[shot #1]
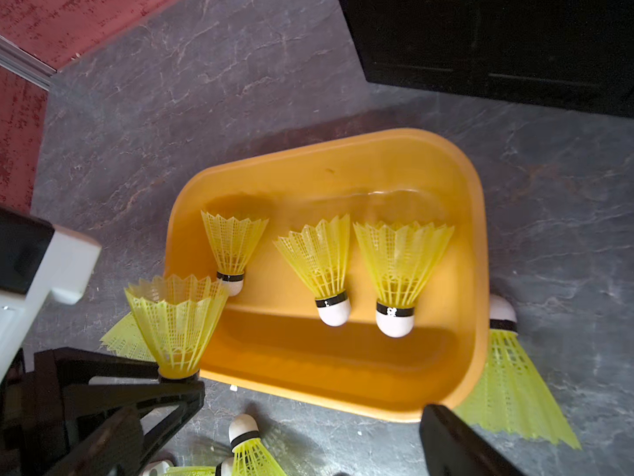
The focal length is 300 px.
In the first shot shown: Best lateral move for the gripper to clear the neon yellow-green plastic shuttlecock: right.
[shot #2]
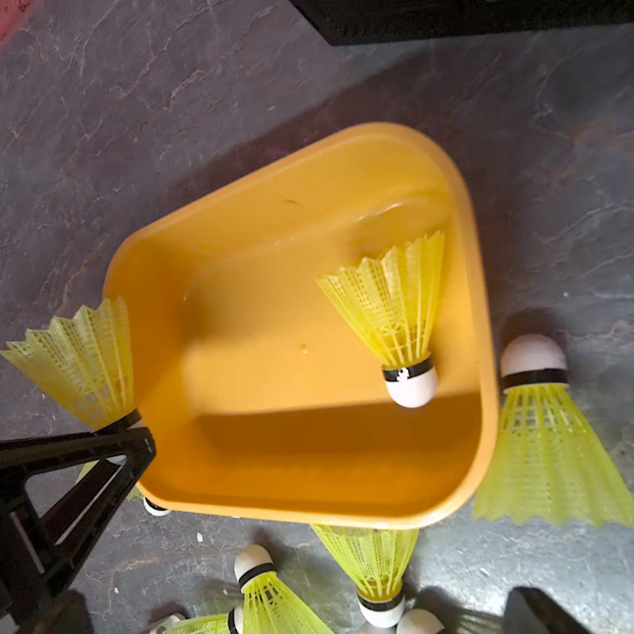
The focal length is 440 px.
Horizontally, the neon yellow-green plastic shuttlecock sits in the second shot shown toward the right.
